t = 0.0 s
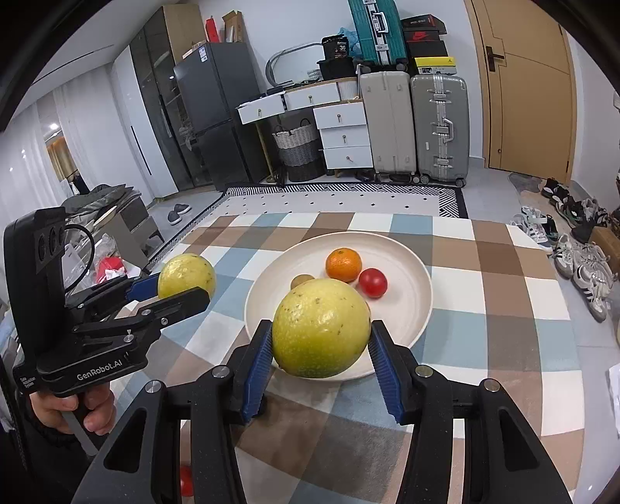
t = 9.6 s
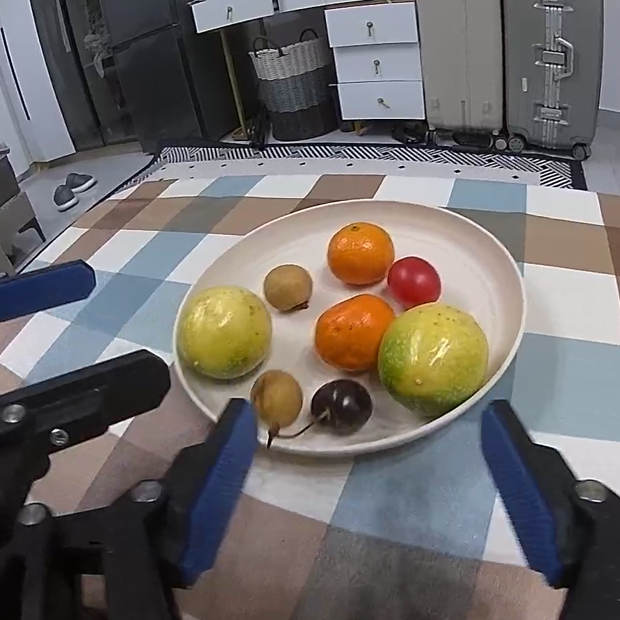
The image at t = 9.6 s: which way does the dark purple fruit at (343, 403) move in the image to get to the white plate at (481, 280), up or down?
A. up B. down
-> A. up
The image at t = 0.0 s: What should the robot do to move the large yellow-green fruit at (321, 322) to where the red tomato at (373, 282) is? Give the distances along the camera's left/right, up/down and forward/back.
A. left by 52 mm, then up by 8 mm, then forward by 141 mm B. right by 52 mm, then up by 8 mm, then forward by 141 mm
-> B. right by 52 mm, then up by 8 mm, then forward by 141 mm
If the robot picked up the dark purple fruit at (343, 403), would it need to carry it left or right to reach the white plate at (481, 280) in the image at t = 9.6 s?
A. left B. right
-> B. right
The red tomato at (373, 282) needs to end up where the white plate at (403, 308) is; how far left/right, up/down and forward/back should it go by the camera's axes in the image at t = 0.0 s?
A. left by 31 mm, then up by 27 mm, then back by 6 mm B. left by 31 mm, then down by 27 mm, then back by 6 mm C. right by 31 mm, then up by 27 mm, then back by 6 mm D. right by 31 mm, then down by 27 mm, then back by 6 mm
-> D. right by 31 mm, then down by 27 mm, then back by 6 mm
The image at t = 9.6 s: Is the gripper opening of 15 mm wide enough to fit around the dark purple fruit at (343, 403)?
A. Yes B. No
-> B. No
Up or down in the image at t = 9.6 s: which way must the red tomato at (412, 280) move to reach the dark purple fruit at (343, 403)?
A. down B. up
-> A. down
